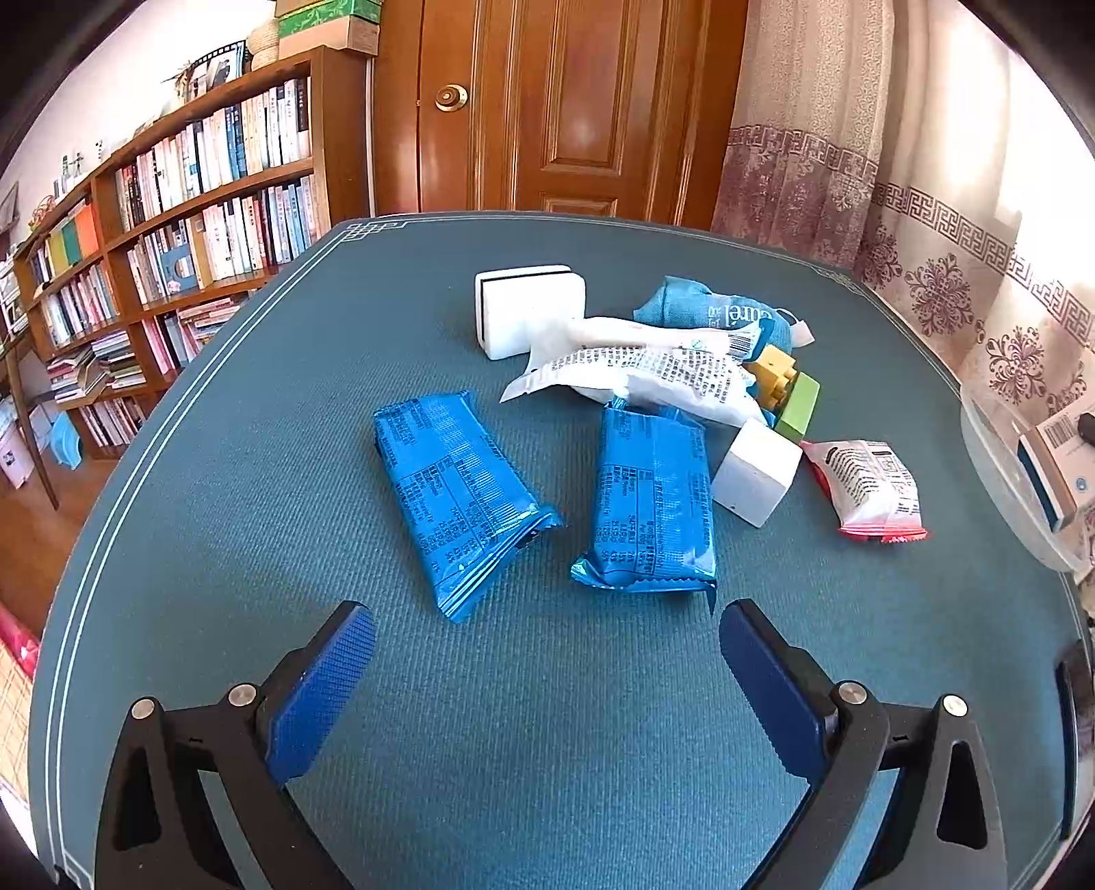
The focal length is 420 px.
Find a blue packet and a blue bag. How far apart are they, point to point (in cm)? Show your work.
Blue packet: pixel (469, 511), depth ≈ 14.1 cm
Blue bag: pixel (678, 304), depth ≈ 23.6 cm
Gap across the image ≈ 16.0 cm
Depth gap = 23.6 - 14.1 = 9.5 cm
Straight-line distance = √(gap across the image² + depth gap²) = √(16.0² + 9.5²) = 18.6 cm
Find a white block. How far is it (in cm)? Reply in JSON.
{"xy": [754, 477], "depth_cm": 15.8}
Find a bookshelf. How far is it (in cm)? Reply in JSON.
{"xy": [336, 168], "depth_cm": 60.6}
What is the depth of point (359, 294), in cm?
29.4
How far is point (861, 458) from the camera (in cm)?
17.1
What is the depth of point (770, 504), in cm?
15.9
